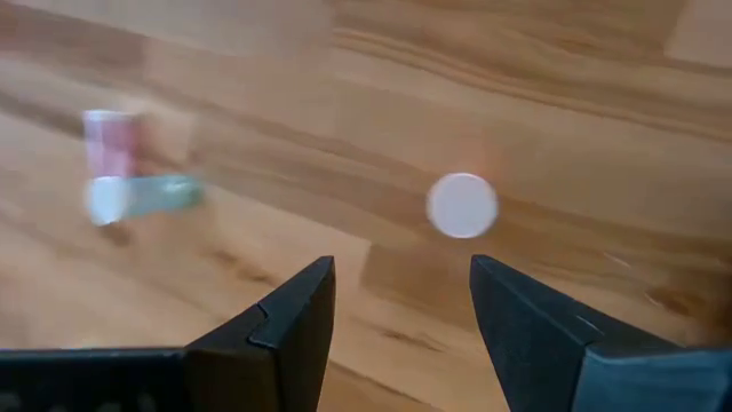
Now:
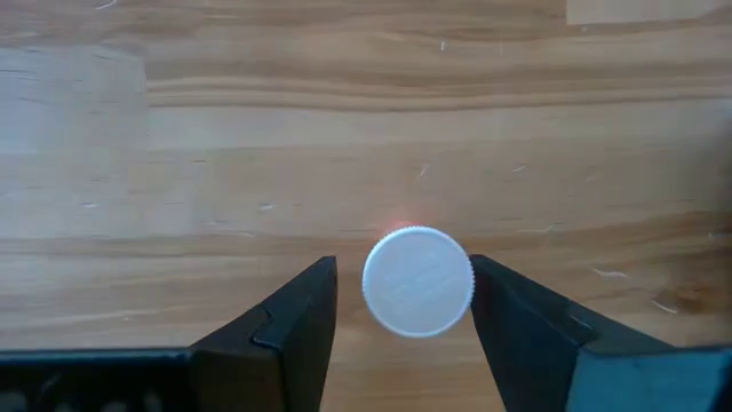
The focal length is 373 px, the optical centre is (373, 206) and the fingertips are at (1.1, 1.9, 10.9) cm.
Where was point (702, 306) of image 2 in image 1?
[687, 310]
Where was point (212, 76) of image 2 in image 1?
[378, 33]
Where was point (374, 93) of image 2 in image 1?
[486, 75]
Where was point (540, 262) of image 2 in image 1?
[561, 233]
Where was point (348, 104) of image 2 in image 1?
[464, 78]
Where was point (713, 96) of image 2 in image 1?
out of view
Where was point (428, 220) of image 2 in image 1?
[488, 175]
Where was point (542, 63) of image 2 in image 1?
[628, 84]
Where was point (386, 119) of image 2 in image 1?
[487, 96]
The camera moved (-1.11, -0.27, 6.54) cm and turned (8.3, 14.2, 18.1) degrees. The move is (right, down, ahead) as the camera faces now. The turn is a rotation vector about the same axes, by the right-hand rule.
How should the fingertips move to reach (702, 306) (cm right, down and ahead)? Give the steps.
Match in image 1: (687, 310)
Lens distortion: small
Without the rotation = (687, 310) rotated by (-8.3, -14.2, -18.1) degrees = (583, 270)
Parallax in x = 583 − 702 = -119 px
Pixels from centre = 583 − 373 = 210 px
Depth = (focal length × move right − pixels from centre × move ahead) / parallax = (373 × (-1.11) − 210 × 6.54) / (-119) = (-414.03 − 1373.4) / (-119) = -1787.43 / (-119) = 15.0 cm
Right of the camera ≈ 13.4 cm
Down from the camera ≈ 4.1 cm
Offset = (right, down, depth) − fingertips = (13.4, 4.1, 15.0) − (1.1, 1.9, 10.9) = (12.3, 2.2, 4.1) cm
Would the fingertips close on that exact spot? no
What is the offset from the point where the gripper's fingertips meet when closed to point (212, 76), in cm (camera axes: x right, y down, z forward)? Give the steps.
Match in image 1: (378, 33)
Lens distortion: small
Without the rotation = (378, 33) rotated by (-8.3, -14.2, -18.1) degrees = (242, 110)
Parallax in y = 110 − 76 = 34 px
Pixels from centre = 110 − 206 = -96 px
Depth = (focal length × move down − pixels from centre × move ahead) / parallax = (373 × (-0.27) − (-96) × 6.54) / 34 = (-100.71 − (-627.84)) / 34 = 527.13 / 34 = 15.5 cm
Right of the camera = (x − centre x) × depth / focal length = (212 − 373) × 15.5 / 373 = -6.7 cm
Down from the camera = (y − centre y) × depth / focal length = (76 − 206) × 15.5 / 373 = -5.4 cm
Offset = (right, down, depth) − fingertips = (-6.7, -5.4, 15.5) − (1.1, 1.9, 10.9) = (-7.8, -7.3, 4.6) cm
Would the fingertips close on that exact spot? no
